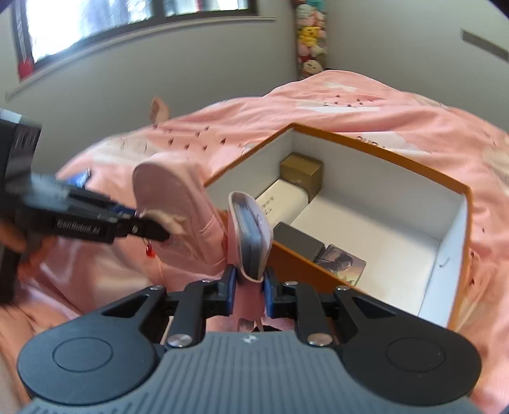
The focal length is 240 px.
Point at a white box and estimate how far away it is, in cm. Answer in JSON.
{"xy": [282, 199], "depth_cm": 35.7}
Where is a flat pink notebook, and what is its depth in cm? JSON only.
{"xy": [251, 230], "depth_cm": 12.8}
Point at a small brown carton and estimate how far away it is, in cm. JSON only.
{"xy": [300, 170], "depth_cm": 35.9}
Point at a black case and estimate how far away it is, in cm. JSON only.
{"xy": [296, 240], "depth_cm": 29.6}
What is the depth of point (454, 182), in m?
0.225
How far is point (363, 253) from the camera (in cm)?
30.1
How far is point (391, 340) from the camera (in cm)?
5.1
